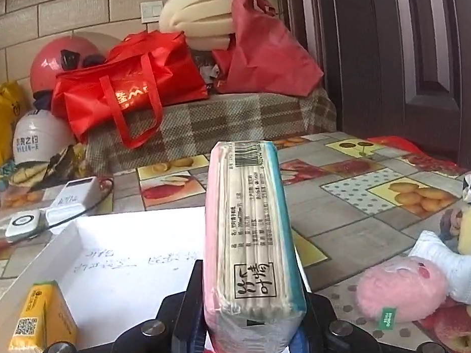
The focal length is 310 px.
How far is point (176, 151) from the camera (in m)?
0.811
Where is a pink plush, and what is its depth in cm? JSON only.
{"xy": [404, 291], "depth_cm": 18.9}
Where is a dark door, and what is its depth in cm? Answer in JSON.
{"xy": [424, 19], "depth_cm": 69.5}
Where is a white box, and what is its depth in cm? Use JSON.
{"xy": [127, 271], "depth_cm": 30.1}
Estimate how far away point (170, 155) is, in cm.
81.2
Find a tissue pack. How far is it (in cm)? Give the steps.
Pixel: (248, 240)
Edges: (203, 254), (294, 248)
Apparent size = √((294 − 203)² + (254 − 248)²) = 91 px
Real size ≈ 2.5 cm
Depth = focal length × real size / apparent size = 310 × 2.5 / 91 = 8.5 cm
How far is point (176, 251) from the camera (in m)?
0.336
